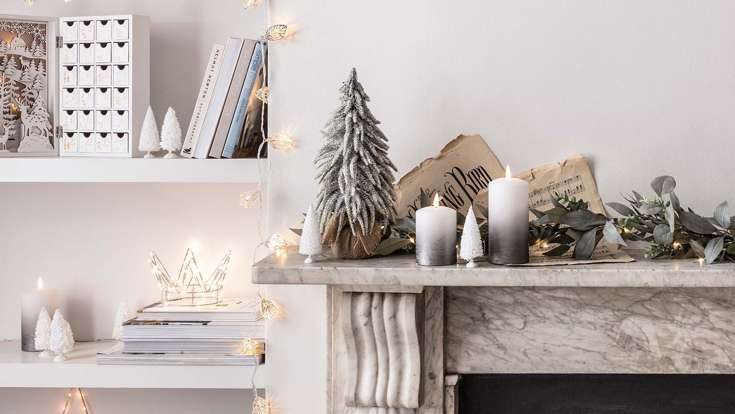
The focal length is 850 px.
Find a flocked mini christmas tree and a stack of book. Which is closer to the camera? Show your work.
Flocked mini christmas tree: pixel (354, 177), depth ≈ 151.5 cm
Stack of book: pixel (189, 336), depth ≈ 178.0 cm
Depths: 151.5 < 178.0
Answer: flocked mini christmas tree
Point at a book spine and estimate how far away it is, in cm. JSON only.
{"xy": [231, 99], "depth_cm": 173.2}
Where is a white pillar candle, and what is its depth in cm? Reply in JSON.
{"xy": [508, 220], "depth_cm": 147.3}
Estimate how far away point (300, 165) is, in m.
1.746
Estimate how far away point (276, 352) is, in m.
1.761
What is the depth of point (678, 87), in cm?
168.3
